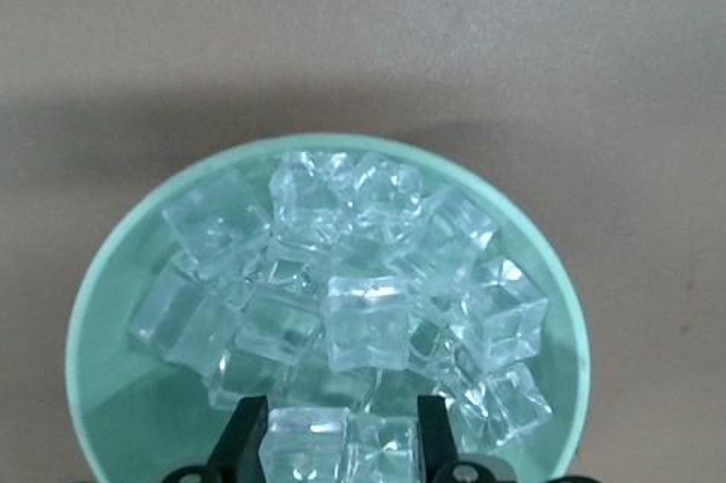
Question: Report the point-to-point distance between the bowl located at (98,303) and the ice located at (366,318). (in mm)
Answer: 70

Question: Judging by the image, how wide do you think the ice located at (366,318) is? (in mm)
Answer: 24

